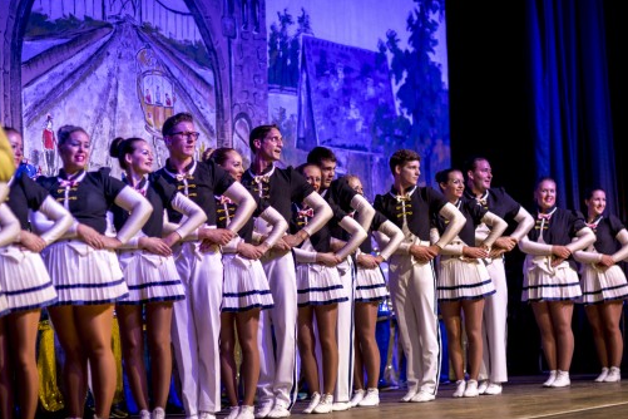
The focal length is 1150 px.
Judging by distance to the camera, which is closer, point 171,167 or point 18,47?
point 171,167

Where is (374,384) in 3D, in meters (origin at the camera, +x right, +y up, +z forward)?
(0.39, -1.13, 7.42)

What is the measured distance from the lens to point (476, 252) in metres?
7.94

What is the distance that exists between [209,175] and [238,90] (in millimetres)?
2893

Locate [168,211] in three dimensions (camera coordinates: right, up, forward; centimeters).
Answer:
(-79, -1, 628)

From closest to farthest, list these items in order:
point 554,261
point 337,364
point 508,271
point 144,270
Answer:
1. point 144,270
2. point 337,364
3. point 554,261
4. point 508,271

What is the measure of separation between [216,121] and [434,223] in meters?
1.99

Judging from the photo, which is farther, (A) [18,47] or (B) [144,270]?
(A) [18,47]

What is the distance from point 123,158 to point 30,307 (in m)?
1.13

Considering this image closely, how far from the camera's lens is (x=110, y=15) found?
816 centimetres

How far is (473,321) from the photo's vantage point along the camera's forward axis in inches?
313

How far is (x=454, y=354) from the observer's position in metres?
7.96

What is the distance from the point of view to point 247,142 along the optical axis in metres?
9.08

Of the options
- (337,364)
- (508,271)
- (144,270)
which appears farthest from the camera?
(508,271)

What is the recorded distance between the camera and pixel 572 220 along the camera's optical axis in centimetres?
889

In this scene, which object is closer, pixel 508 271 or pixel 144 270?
pixel 144 270

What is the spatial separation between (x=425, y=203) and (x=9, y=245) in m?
3.26

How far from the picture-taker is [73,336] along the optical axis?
5549 millimetres

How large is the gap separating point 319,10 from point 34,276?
209 inches

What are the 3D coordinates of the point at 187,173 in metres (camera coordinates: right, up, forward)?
(-0.68, 0.19, 6.18)

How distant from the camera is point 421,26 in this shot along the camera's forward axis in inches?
435

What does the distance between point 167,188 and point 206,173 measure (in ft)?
0.86

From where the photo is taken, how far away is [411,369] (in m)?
7.75
